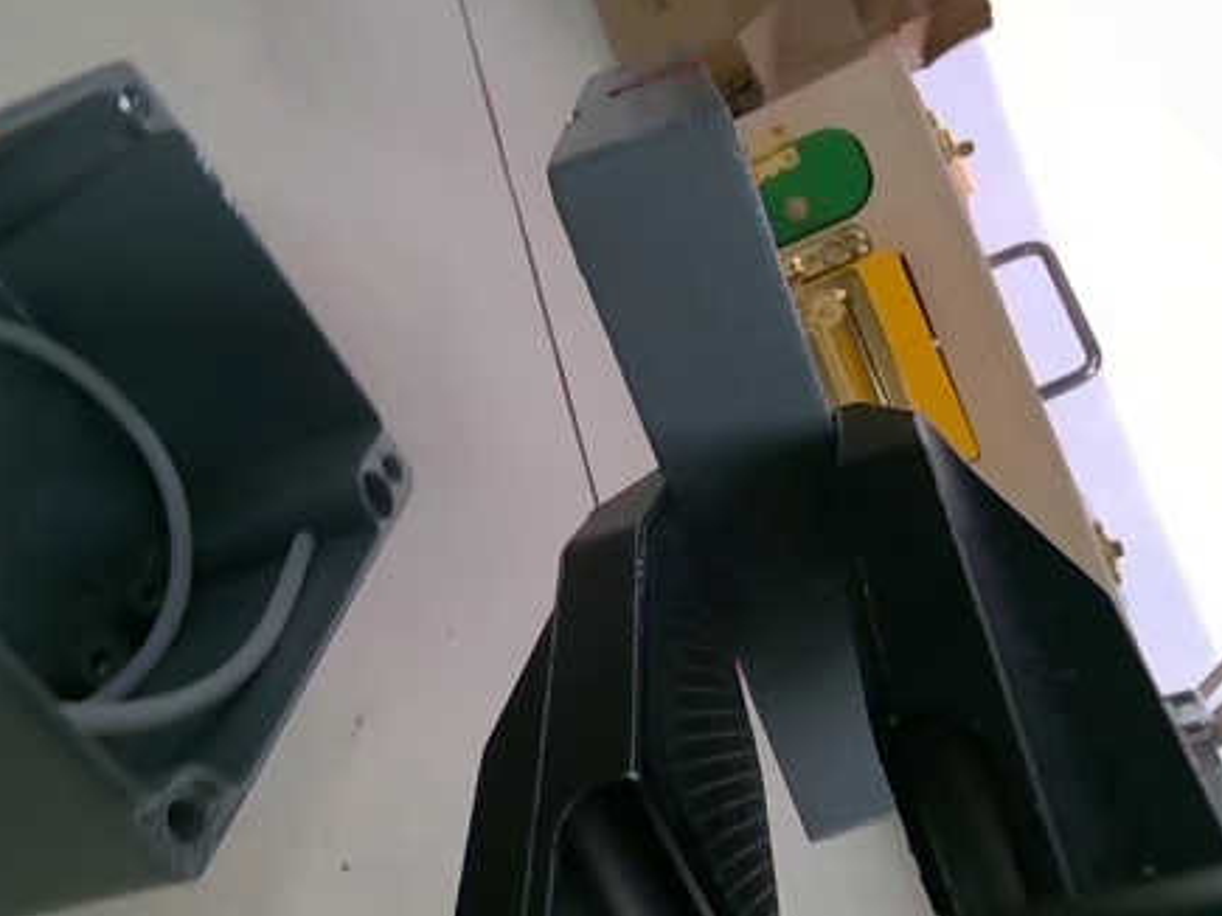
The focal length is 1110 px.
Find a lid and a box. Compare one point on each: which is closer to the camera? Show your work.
Lid: pixel (712, 363), depth: about 8.8 cm
Box: pixel (35, 479), depth: about 13.4 cm
Depths: 8.8 < 13.4
Answer: lid
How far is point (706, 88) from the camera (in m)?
0.091
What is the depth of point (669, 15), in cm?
52.9
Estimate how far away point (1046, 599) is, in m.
0.068
